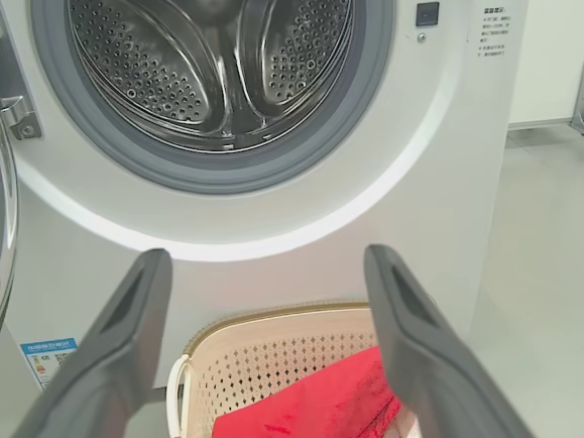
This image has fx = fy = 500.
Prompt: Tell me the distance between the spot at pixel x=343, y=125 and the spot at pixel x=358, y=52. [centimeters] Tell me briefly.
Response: Close to 7.2 cm.

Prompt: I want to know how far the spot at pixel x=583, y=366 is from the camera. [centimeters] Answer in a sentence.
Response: It's roughly 67.2 cm from the lens.

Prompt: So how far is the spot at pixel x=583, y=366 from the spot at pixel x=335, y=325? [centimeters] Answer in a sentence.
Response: That's roughly 33.4 cm.

